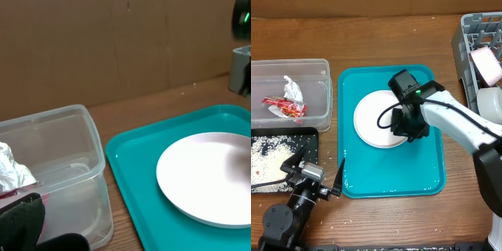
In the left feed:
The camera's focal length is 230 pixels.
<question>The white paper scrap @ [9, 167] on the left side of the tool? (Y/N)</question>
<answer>Y</answer>
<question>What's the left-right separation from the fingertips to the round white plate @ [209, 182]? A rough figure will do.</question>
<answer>8 cm right</answer>
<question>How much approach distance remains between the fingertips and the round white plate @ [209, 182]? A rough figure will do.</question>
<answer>18 cm</answer>
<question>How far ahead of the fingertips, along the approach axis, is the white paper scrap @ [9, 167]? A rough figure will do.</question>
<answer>15 cm</answer>
